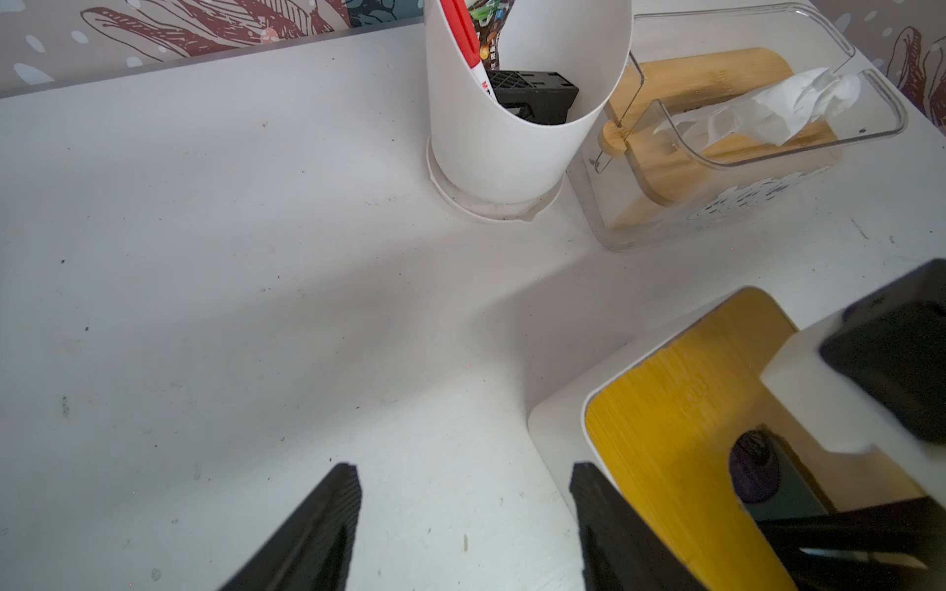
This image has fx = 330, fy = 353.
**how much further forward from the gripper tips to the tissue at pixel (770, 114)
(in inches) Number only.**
5.2

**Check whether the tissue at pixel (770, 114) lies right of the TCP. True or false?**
true

